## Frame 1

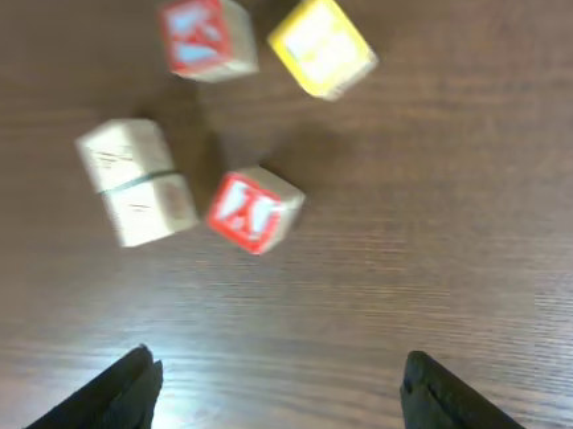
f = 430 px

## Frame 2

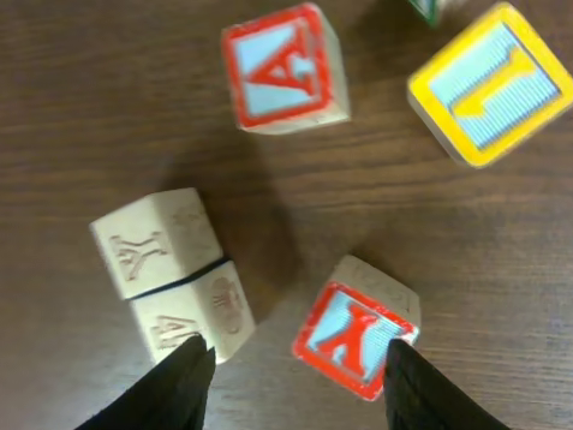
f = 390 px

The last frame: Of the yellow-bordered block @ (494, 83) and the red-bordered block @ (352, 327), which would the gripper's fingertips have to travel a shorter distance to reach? The red-bordered block.
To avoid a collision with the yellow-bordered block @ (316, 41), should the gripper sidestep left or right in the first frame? Left.
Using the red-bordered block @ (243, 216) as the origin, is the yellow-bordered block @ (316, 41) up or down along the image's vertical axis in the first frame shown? Up.
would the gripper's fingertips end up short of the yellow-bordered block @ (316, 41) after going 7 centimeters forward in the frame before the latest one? Yes.
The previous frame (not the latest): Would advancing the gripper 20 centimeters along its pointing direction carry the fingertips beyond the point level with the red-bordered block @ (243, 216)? Yes.
